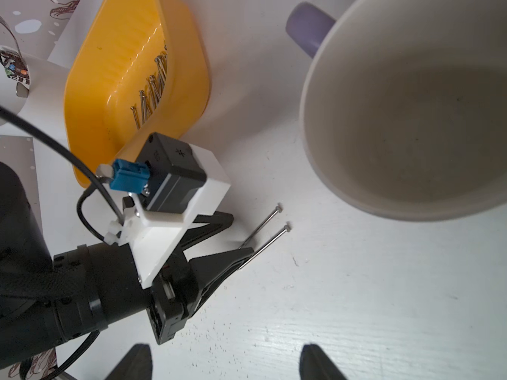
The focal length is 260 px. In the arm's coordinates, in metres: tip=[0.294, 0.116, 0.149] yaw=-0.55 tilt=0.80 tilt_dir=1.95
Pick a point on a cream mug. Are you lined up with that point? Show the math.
Cream mug: pixel (431, 105)
Where the gripper would land, going straight down: (339, 276)
Gap right in the picture ≈ 0.056 m
Gap up in the picture ≈ 0.110 m
Picture right, in the arm's axes = (cos(yaw), sin(yaw)) = (cos(-0.55), sin(-0.55)) = (0.853, -0.523)
Picture up, in the arm's axes = (-sin(yaw), cos(yaw)) = (0.523, 0.853)
Move = gap right × picture right + gap up × picture up = 0.056 × (0.853, -0.523) + 0.110 × (0.523, 0.853) = (0.105, 0.065) m
Target = tip + move = (0.294, 0.116) + (0.105, 0.065) = (0.399, 0.181) m
Distance to move = √(0.105² + 0.065²) = 0.123 m
Lined up (within 0.02 m)? 0.123 ≥ 0.02, so no
